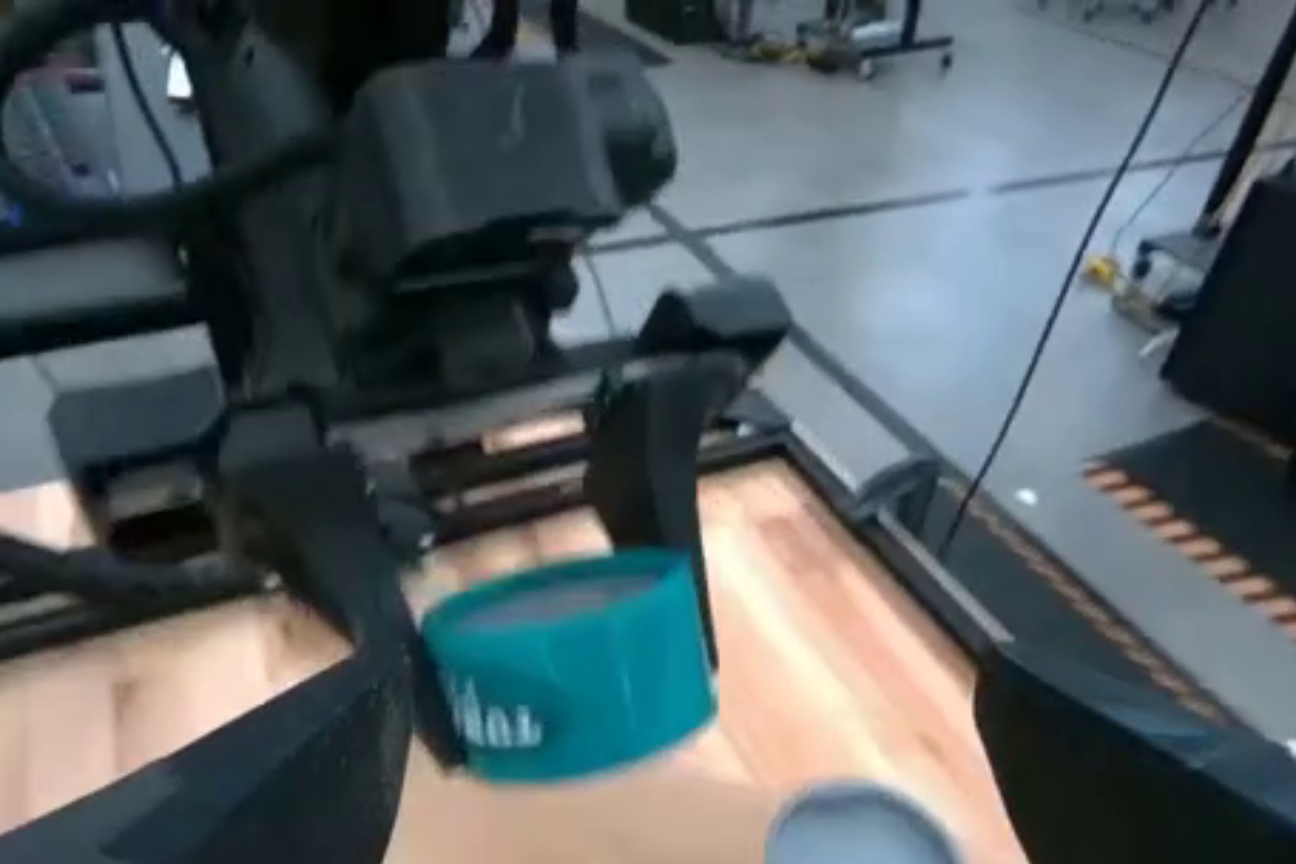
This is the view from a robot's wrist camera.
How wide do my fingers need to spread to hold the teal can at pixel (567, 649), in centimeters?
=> 6.0 centimeters.
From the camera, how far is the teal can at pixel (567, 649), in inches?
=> 7.5 inches.
